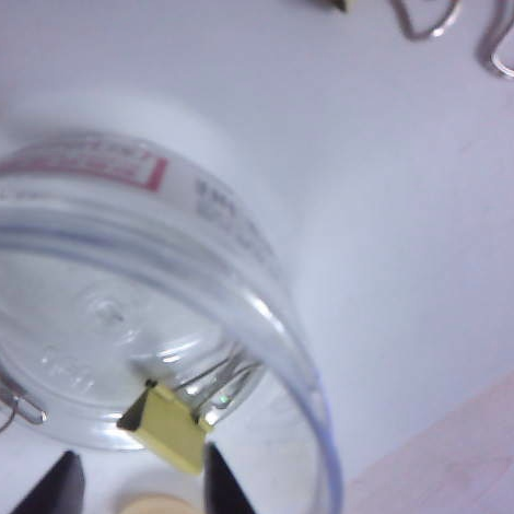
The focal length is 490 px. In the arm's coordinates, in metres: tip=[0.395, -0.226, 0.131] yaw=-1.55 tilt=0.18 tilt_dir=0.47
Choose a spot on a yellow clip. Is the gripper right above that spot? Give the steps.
Yellow clip: pixel (166, 429)
Where the gripper would land: (173, 342)
Error right in the picture ≈ 0.000 m
Error up in the picture ≈ -0.021 m
Picture right, in the arm's axes = (cos(yaw), sin(yaw)) = (cos(-1.55), sin(-1.55)) = (0.021, -1.000)
Picture up, in the arm's axes = (-sin(yaw), cos(yaw)) = (1.000, 0.021)
Move = error right × picture right + error up × picture up = 0.000 × (0.021, -1.000) + (-0.021) × (1.000, 0.021) = (-0.021, 0.000) m
New position = tip + move = (0.395, -0.226) + (-0.021, 0.000) = (0.374, -0.226) m
Length of the move = √((-0.021)² + 0.000²) = 0.021 m
Lined up (within 0.02 m)? 0.021 ≥ 0.02, so no
